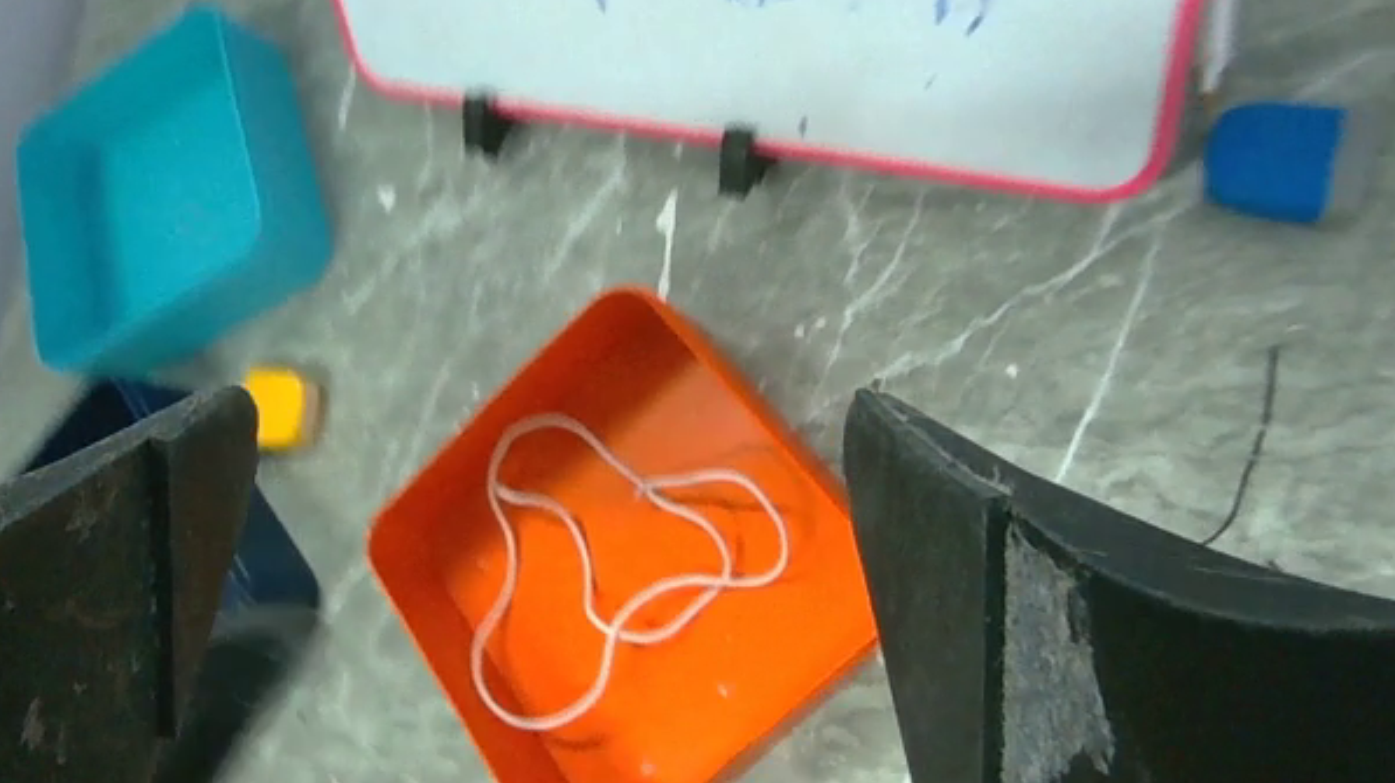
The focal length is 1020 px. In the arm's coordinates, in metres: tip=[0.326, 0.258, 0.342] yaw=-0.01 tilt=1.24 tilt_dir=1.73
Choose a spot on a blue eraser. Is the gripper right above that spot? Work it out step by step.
Blue eraser: pixel (1286, 162)
Where the gripper would land: (911, 563)
Gap right in the picture ≈ 0.158 m
Gap up in the picture ≈ 0.143 m
Picture right, in the arm's axes = (cos(yaw), sin(yaw)) = (cos(-0.01), sin(-0.01)) = (1.000, -0.010)
Picture up, in the arm's axes = (-sin(yaw), cos(yaw)) = (0.010, 1.000)
Move = gap right · picture right + gap up · picture up = 0.158 · (1.000, -0.010) + 0.143 · (0.010, 1.000) = (0.159, 0.141) m
Goal = tip + move = (0.326, 0.258) + (0.159, 0.141) = (0.485, 0.399) m
Distance to move = √(0.159² + 0.141²) = 0.213 m
Lined up (within 0.02 m)? 0.213 ≥ 0.02, so no
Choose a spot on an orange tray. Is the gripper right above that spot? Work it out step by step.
Orange tray: pixel (709, 695)
Where the gripper would land: (911, 563)
Gap right in the picture ≈ -0.091 m
Gap up in the picture ≈ -0.053 m
Picture right, in the arm's axes = (cos(yaw), sin(yaw)) = (cos(-0.01), sin(-0.01)) = (1.000, -0.010)
Picture up, in the arm's axes = (-sin(yaw), cos(yaw)) = (0.010, 1.000)
Move = gap right · picture right + gap up · picture up = -0.091 · (1.000, -0.010) + (-0.053) · (0.010, 1.000) = (-0.092, -0.052) m
Goal = tip + move = (0.326, 0.258) + (-0.092, -0.052) = (0.234, 0.206) m
Distance to move = √((-0.092)² + (-0.052)²) = 0.106 m
Lined up (within 0.02 m)? 0.106 ≥ 0.02, so no
